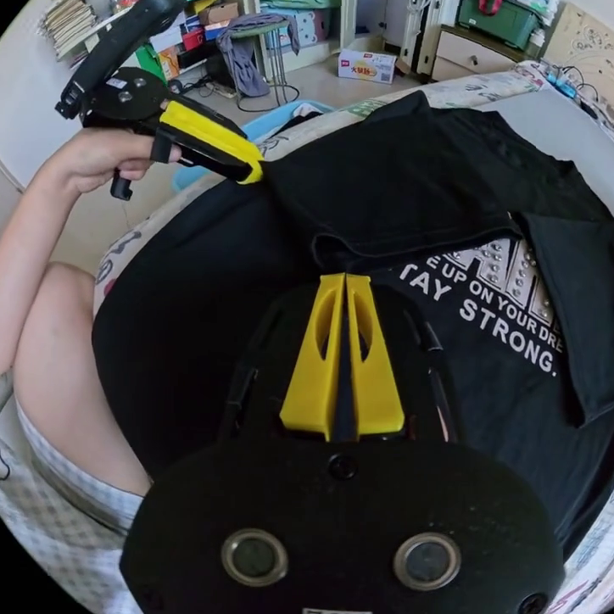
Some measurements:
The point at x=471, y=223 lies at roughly 12 in from the camera.
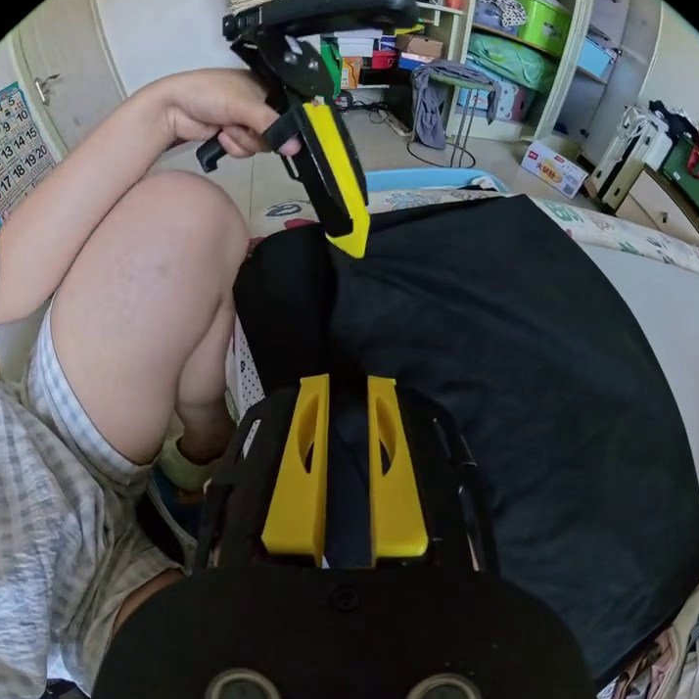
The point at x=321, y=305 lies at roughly 15 in from the camera.
